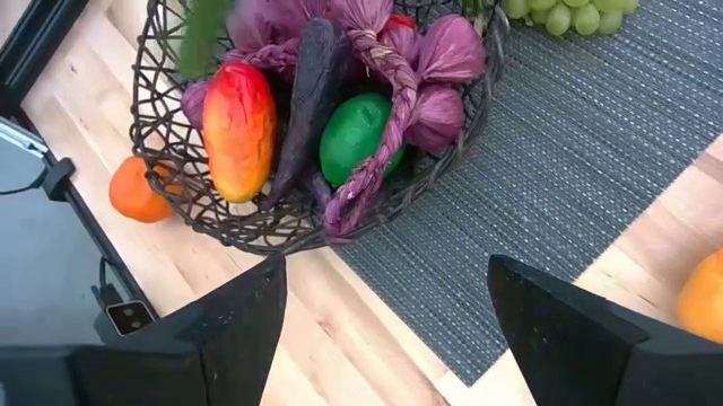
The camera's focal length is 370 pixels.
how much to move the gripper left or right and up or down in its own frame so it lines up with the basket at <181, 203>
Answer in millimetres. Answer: left: 153 millimetres; down: 45 millimetres
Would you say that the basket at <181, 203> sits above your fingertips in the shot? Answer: yes
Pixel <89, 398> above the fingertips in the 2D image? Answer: no
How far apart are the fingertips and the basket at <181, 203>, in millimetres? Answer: about 240 millimetres
